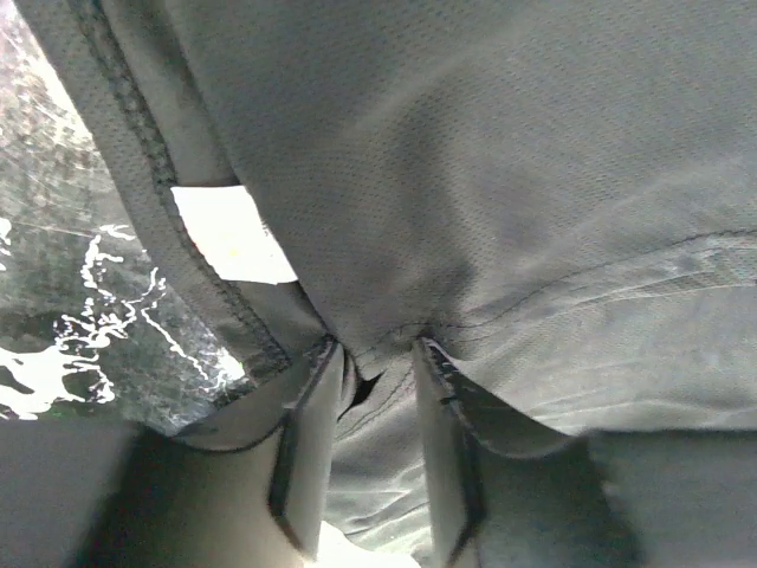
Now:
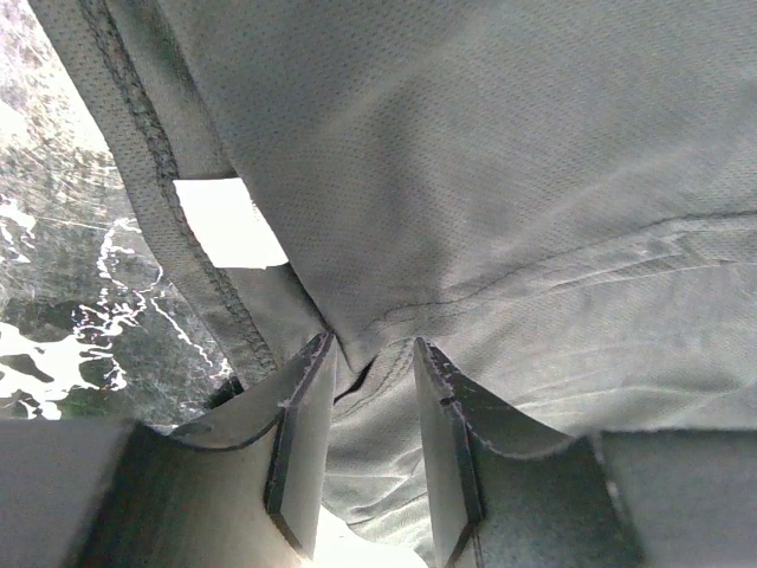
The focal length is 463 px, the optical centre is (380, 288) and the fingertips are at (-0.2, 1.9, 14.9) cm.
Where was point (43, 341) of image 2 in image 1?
[21, 352]
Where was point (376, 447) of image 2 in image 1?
[379, 463]
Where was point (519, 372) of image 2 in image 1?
[532, 387]
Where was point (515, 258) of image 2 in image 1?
[540, 275]
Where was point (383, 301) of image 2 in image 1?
[397, 318]
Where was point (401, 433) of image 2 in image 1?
[406, 449]
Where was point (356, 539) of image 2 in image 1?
[353, 547]
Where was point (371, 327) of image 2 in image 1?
[382, 342]
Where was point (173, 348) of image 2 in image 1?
[165, 360]
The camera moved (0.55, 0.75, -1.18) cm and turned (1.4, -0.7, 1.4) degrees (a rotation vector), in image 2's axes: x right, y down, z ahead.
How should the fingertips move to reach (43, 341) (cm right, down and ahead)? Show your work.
In image 1: (21, 352)
Lens distortion: small
Corrected for the turn = (21, 352) rotated by (-1.4, 0.7, -1.4) degrees = (30, 372)
Shift in y = 372 - 341 = 31 px
Pixels from centre = 372 - 288 = 84 px
Depth = (focal length × move down - pixels from centre × move ahead) / shift = (463 × 0.75 - 84 × (-1.18)) / 31 = (347.25 - (-99.12)) / 31 = 446.37 / 31 = 14.4 cm
Right of the camera = (x - centre x) × depth / focal length = (43 - 380) × 14.4 / 463 = -10.5 cm
Down from the camera = (y - centre y) × depth / focal length = (341 - 288) × 14.4 / 463 = 1.6 cm
Offset = (right, down, depth) - fingertips = (-10.5, 1.6, 14.4) - (-0.2, 1.9, 14.9) = (-10.3, -0.3, -0.5) cm
Would closing now pinch that exact spot? no
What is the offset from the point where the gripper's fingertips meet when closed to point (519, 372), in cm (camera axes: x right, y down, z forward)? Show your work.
In image 1: (532, 387)
Lens distortion: small
Corrected for the turn = (532, 387) rotated by (-1.4, 0.7, -1.4) degrees = (542, 395)
Shift in x = 542 - 519 = 23 px
Pixels from centre = 542 - 380 = 162 px
Depth = (focal length × move right - pixels from centre × move ahead) / shift = (463 × 0.55 - 162 × (-1.18)) / 23 = (254.65 - (-191.16)) / 23 = 445.81 / 23 = 19.4 cm
Right of the camera = (x - centre x) × depth / focal length = (519 - 380) × 19.4 / 463 = 5.8 cm
Down from the camera = (y - centre y) × depth / focal length = (372 - 288) × 19.4 / 463 = 3.5 cm
Offset = (right, down, depth) - fingertips = (5.8, 3.5, 19.4) - (-0.2, 1.9, 14.9) = (6.0, 1.6, 4.5) cm
Would closing now pinch that exact spot? no
